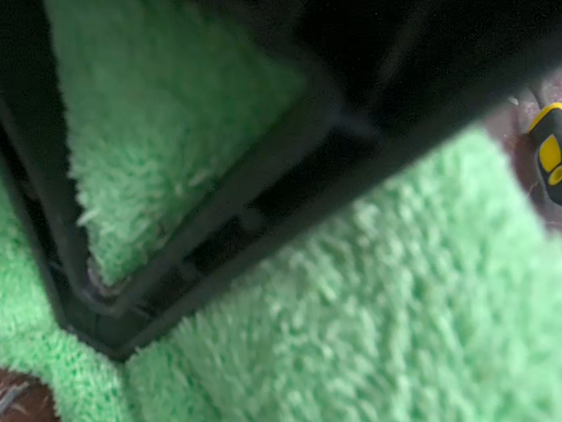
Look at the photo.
The surface at (11, 320) further away than the rag seen at (436, 379)? Return a boolean.
Answer:
True
The surface at (10, 191) further away than the surface at (540, 120)? Return a boolean.
Answer:
False
The surface at (556, 129) further away than the surface at (158, 223)? Return a boolean.
Answer:
True
Depth reading at the surface at (366, 385), in centimeters? No need to be exact. Write numbers in words.
Answer:
Five centimetres.
How far from the camera would you say the surface at (352, 226) is, in centimeters? No need to be exact. Write numbers in words.
Answer:
Six centimetres.
distance from the surface at (10, 191) to the rag seen at (436, 379), in centimeters? No need to be exact. Write numbers in words.
Answer:
Six centimetres.
